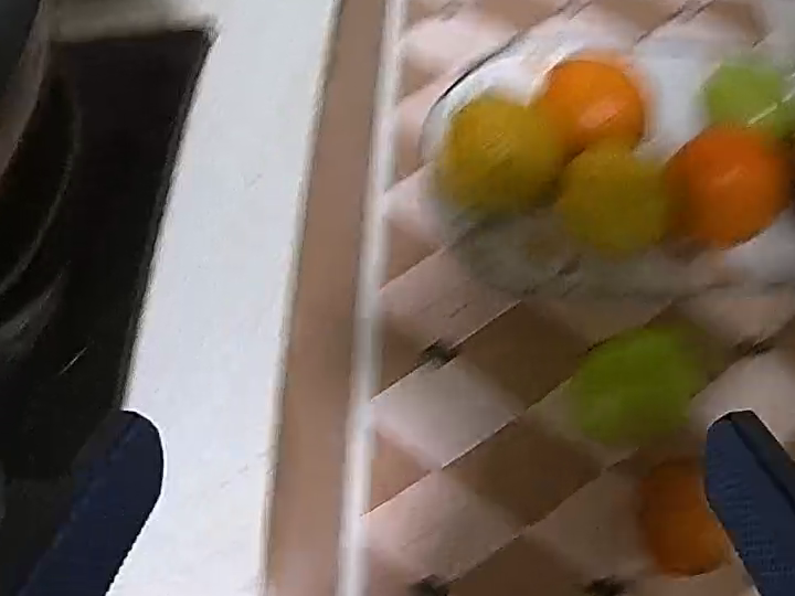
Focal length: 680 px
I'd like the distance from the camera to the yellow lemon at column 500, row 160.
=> Approx. 12.3in
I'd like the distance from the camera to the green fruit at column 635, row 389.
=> Approx. 10.9in
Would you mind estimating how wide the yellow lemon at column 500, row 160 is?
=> Approx. 2.2in
